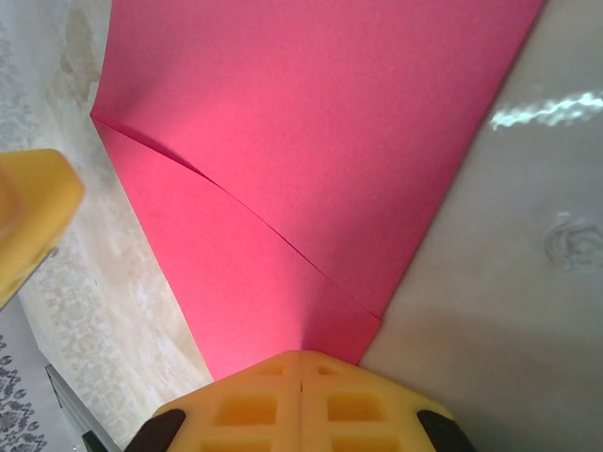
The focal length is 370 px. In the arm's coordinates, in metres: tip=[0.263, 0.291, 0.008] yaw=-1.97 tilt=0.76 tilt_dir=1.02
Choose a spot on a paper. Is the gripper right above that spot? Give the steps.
Paper: pixel (330, 113)
Going straight down, the gripper lands at: (307, 367)
Error right in the image ≈ 0.008 m
Error up in the image ≈ 0.062 m
Image right, in the arm's axes = (cos(yaw), sin(yaw)) = (cos(-1.97), sin(-1.97)) = (-0.389, -0.921)
Image up, in the arm's axes = (-sin(yaw), cos(yaw)) = (0.921, -0.389)
Move = error right · image right + error up · image up = 0.008 · (-0.389, -0.921) + 0.062 · (0.921, -0.389) = (0.054, -0.031) m
New position = tip + move = (0.263, 0.291) + (0.054, -0.031) = (0.317, 0.260) m
Length of the move = √(0.054² + (-0.031)²) = 0.062 m
Lined up (within 0.02 m)? 0.062 ≥ 0.02, so no
